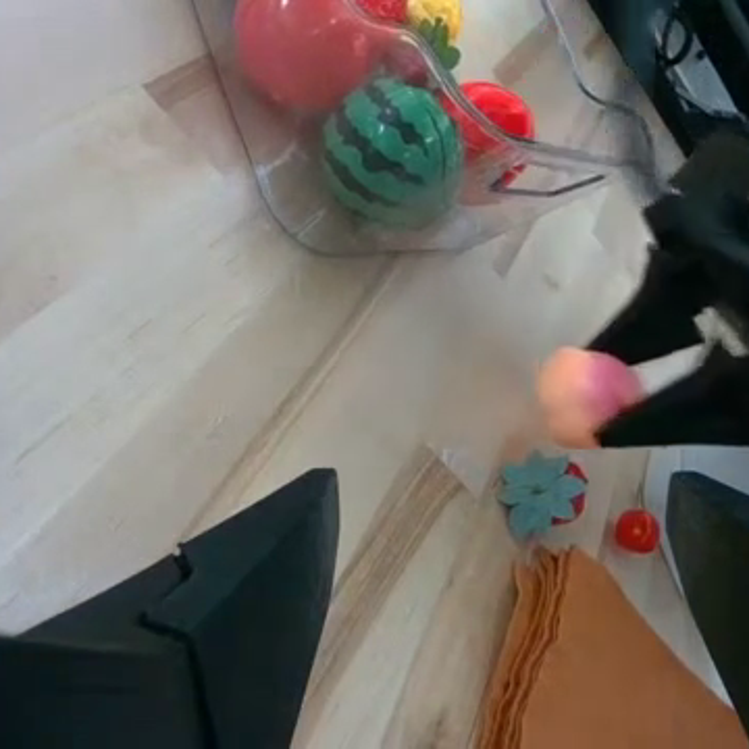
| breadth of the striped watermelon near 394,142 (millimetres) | 54 |
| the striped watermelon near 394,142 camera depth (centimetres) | 25.4 |
